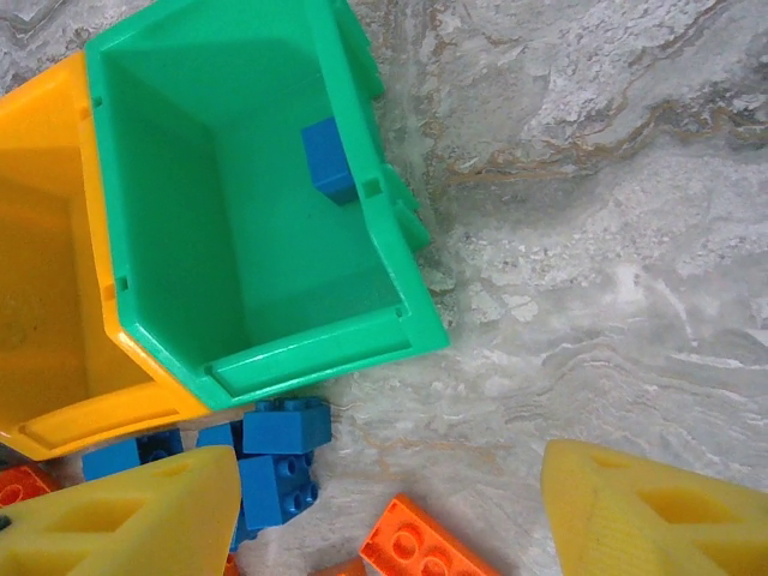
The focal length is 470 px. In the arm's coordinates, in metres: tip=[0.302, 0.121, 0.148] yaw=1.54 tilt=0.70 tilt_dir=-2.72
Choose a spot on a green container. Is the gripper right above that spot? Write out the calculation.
Green container: pixel (262, 288)
Going straight down, the gripper lands at: (489, 410)
Offset right in the picture ~ -0.118 m
Offset up in the picture ~ 0.065 m
Picture right, in the arm's axes = (cos(yaw), sin(yaw)) = (cos(1.54), sin(1.54)) = (0.031, 1.000)
Picture up, in the arm's axes = (-sin(yaw), cos(yaw)) = (-1.000, 0.031)
Move = offset right * picture right + offset up * picture up = -0.118 * (0.031, 1.000) + 0.065 * (-1.000, 0.031) = (-0.069, -0.116) m
New position = tip + move = (0.302, 0.121) + (-0.069, -0.116) = (0.233, 0.005) m
Distance to move = sqrt((-0.069)**2 + (-0.116)**2) = 0.135 m
Lined up (within 0.02 m)? 0.135 >= 0.02, so no
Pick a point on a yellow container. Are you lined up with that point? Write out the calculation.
Yellow container: pixel (73, 393)
Going straight down, the gripper lands at: (489, 410)
Offset right in the picture ~ -0.241 m
Offset up in the picture ~ 0.010 m
Picture right, in the arm's axes = (cos(yaw), sin(yaw)) = (cos(1.54), sin(1.54)) = (0.031, 1.000)
Picture up, in the arm's axes = (-sin(yaw), cos(yaw)) = (-1.000, 0.031)
Move = offset right * picture right + offset up * picture up = -0.241 * (0.031, 1.000) + 0.010 * (-1.000, 0.031) = (-0.017, -0.241) m
New position = tip + move = (0.302, 0.121) + (-0.017, -0.241) = (0.285, -0.120) m
Distance to move = sqrt((-0.017)**2 + (-0.241)**2) = 0.242 m
Lined up (within 0.02 m)? 0.242 >= 0.02, so no
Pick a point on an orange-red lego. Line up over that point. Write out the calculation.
Orange-red lego: pixel (406, 545)
Going straight down, the gripper lands at: (489, 410)
Offset right in the picture ~ -0.039 m
Offset up in the picture ~ -0.059 m
Picture right, in the arm's axes = (cos(yaw), sin(yaw)) = (cos(1.54), sin(1.54)) = (0.031, 1.000)
Picture up, in the arm's axes = (-sin(yaw), cos(yaw)) = (-1.000, 0.031)
Move = offset right * picture right + offset up * picture up = -0.039 * (0.031, 1.000) + (-0.059) * (-1.000, 0.031) = (0.058, -0.041) m
New position = tip + move = (0.302, 0.121) + (0.058, -0.041) = (0.360, 0.080) m
Distance to move = sqrt(0.058**2 + (-0.041)**2) = 0.071 m
Already lined up (within 0.02 m)? 0.071 >= 0.02, so no
